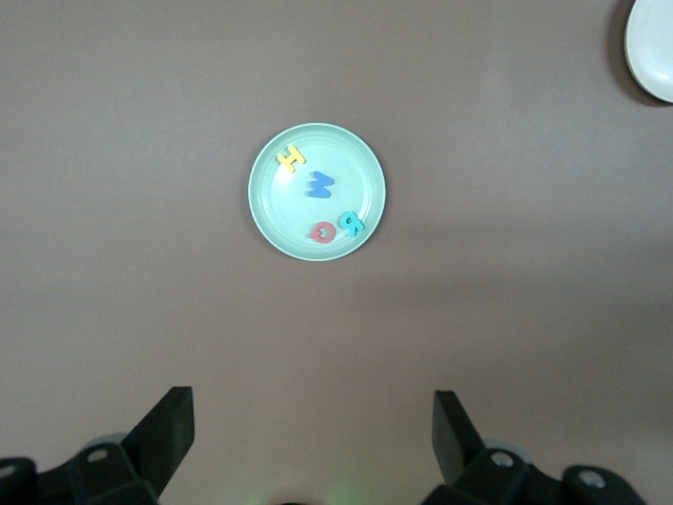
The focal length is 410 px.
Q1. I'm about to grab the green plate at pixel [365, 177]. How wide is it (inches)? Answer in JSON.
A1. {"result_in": 7.9}

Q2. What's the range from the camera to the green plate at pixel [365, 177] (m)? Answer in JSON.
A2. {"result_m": 0.607}

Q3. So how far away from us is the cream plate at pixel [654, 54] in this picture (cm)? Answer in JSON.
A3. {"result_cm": 60.5}

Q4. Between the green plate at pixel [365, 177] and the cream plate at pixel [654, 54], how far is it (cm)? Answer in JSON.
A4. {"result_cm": 47.0}

